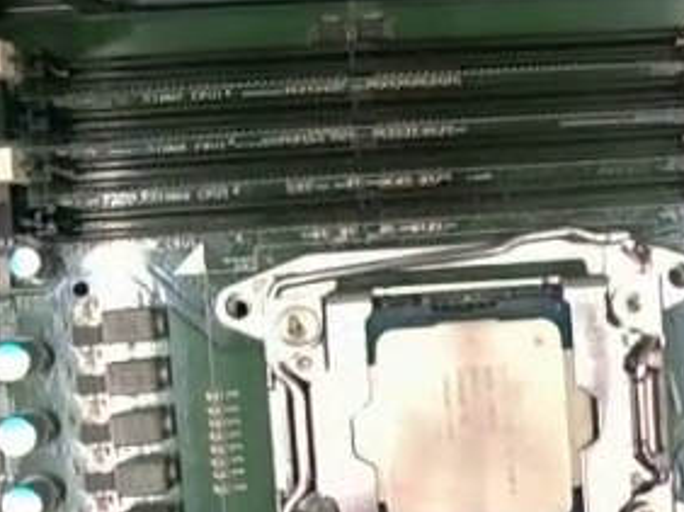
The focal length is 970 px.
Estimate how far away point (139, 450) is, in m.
0.198
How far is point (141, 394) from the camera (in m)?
0.196
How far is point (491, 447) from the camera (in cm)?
19.8
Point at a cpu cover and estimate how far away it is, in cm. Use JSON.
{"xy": [321, 445], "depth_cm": 19.8}
